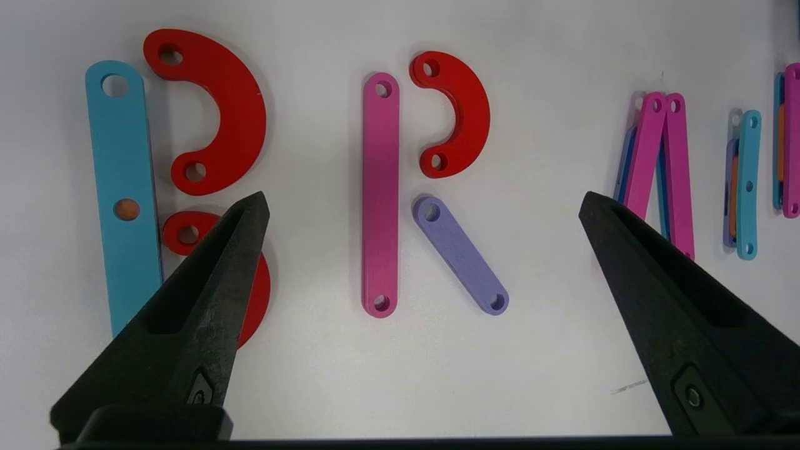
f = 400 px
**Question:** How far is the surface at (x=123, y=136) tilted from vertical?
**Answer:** Roughly 90°.

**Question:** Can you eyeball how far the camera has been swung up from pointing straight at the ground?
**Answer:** Roughly 22°.

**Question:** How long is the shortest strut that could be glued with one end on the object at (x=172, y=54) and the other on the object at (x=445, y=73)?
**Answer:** Roughly 3.1 in.

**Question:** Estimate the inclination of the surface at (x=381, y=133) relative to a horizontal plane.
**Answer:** Roughly 3°.

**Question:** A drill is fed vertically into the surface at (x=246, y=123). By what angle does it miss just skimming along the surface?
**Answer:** Roughly 90°.

